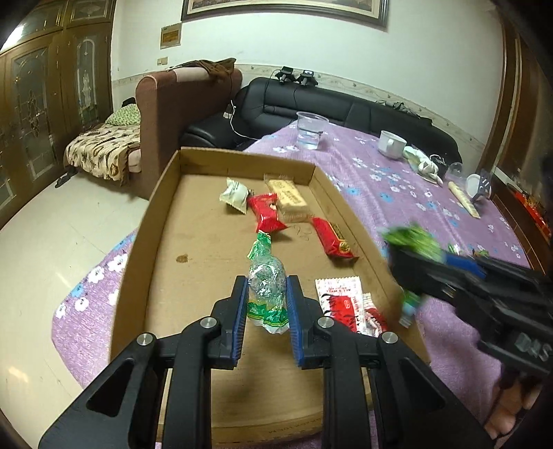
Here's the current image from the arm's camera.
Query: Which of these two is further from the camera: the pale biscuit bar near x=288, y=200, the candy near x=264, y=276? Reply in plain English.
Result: My answer is the pale biscuit bar.
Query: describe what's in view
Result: A black gripper reaches over a wooden tray of small wrapped packets on a table with a floral cloth, in a living room with sofas behind.
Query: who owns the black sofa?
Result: Can't tell who owns it from a photo.
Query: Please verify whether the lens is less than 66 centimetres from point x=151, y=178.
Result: no
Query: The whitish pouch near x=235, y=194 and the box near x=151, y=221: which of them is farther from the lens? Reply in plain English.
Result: The whitish pouch is farther.
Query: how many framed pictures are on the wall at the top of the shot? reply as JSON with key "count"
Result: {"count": 1}
